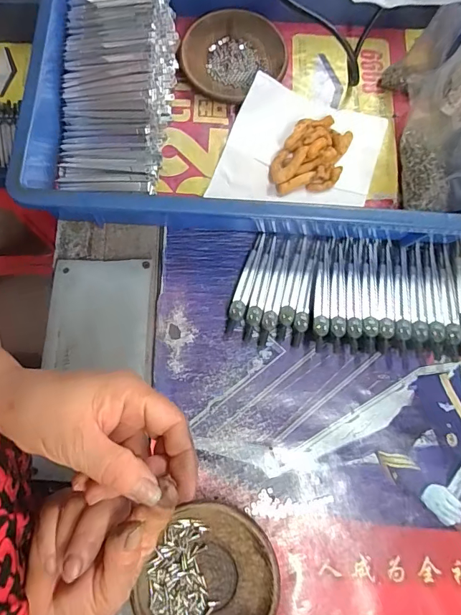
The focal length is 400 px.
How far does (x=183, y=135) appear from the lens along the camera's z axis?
0.412m

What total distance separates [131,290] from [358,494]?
27.1 cm

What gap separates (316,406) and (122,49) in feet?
1.245

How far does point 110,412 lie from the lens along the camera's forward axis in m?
0.243

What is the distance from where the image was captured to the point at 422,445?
1.282 ft

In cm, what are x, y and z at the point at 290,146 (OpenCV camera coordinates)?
(5.8, -16.6, 41.1)

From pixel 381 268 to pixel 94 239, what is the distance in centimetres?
28.3

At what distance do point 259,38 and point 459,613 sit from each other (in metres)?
0.565

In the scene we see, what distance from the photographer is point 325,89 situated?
440mm

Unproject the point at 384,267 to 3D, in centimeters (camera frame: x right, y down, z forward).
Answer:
(14.6, -4.1, 41.1)

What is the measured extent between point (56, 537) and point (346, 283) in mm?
316

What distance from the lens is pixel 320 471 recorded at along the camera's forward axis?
0.377 meters

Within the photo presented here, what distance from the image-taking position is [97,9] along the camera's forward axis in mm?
362

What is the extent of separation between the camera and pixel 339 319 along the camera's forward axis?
0.385 m

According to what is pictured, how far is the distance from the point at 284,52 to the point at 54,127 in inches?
10.08

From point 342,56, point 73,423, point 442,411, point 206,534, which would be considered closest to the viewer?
point 73,423

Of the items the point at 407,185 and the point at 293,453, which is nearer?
the point at 293,453

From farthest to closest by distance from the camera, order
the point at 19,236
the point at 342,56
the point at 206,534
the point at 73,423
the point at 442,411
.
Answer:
the point at 19,236, the point at 342,56, the point at 442,411, the point at 206,534, the point at 73,423

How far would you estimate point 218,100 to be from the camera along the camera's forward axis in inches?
16.43

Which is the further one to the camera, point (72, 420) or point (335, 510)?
point (335, 510)

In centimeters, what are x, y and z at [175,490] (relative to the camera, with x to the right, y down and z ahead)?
(-3.4, 10.6, 24.2)

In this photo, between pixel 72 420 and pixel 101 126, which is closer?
pixel 72 420

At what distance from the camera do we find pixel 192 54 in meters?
0.420
